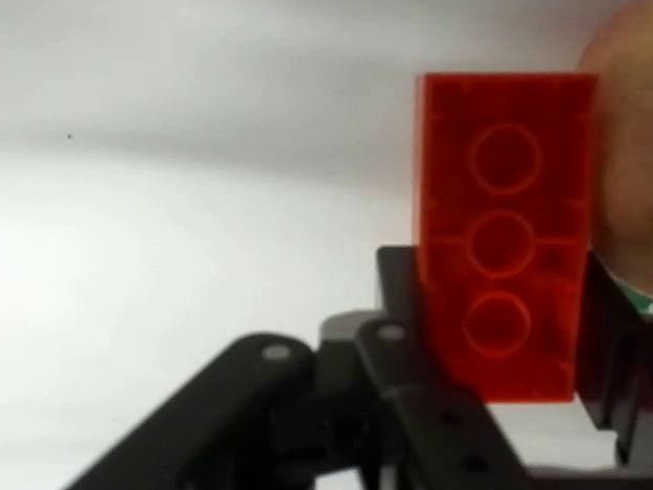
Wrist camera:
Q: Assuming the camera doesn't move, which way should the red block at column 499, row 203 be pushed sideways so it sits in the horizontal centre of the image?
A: left
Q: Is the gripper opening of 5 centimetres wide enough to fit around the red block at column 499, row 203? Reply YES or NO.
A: YES
